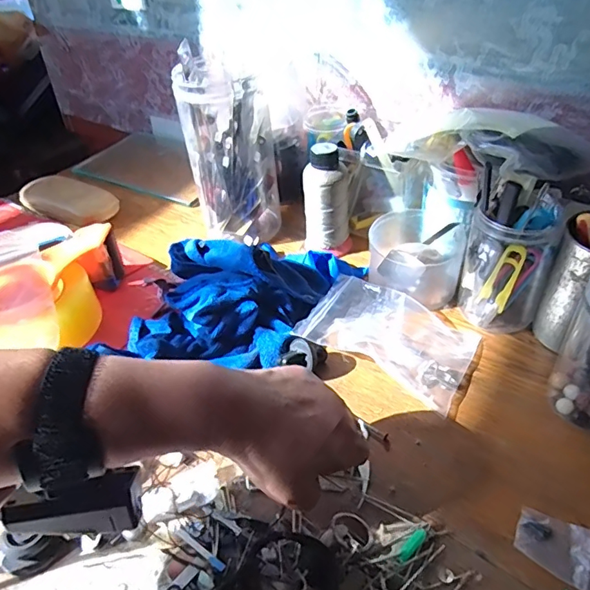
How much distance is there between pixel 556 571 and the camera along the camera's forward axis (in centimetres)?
31.2

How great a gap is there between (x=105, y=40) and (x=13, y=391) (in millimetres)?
786

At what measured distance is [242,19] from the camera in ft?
2.168

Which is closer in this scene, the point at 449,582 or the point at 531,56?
the point at 449,582

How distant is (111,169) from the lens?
813mm

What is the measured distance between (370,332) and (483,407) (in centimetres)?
11.4

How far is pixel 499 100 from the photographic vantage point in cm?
53.3

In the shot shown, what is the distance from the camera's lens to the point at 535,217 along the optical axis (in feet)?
1.393

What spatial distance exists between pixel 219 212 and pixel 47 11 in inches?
23.07

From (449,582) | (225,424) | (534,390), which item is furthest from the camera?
(534,390)

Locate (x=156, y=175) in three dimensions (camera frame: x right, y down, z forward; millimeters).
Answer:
(-228, -197, 813)

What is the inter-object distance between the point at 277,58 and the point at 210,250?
1.067 ft

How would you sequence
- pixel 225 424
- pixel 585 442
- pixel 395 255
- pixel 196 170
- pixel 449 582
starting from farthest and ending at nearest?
pixel 196 170 → pixel 395 255 → pixel 585 442 → pixel 449 582 → pixel 225 424

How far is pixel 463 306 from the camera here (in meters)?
0.500

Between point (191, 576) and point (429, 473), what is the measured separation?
181 millimetres

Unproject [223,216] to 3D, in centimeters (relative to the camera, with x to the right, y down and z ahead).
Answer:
(-8.6, -9.4, 59.5)

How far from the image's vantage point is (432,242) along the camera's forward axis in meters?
0.542

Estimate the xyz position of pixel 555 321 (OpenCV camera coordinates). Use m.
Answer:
(0.232, 0.024, 0.440)

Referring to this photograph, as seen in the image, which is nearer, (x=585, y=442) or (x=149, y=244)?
(x=585, y=442)

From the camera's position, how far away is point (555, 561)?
31.7cm

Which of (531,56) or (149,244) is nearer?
(531,56)

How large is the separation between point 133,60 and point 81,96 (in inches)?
7.58

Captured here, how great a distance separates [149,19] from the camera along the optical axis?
2.436 feet
